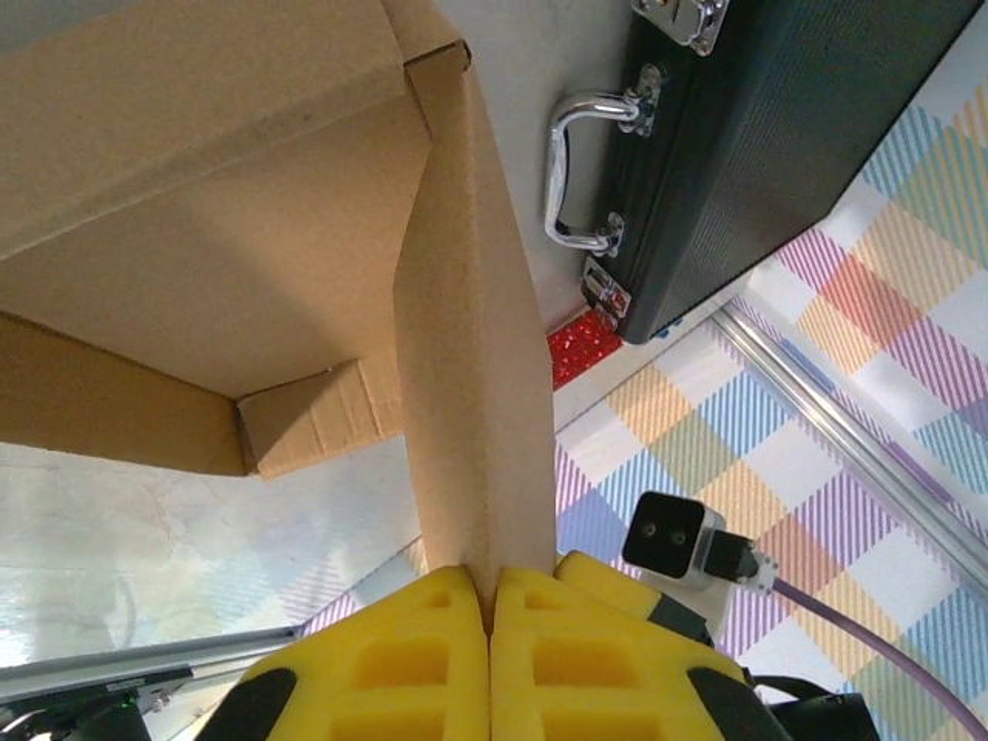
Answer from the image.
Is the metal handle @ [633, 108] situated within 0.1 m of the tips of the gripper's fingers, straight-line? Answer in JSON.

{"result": false}

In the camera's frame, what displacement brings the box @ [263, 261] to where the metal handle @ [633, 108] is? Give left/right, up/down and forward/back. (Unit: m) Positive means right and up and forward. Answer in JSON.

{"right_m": 0.129, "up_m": 0.080, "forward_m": 0.080}

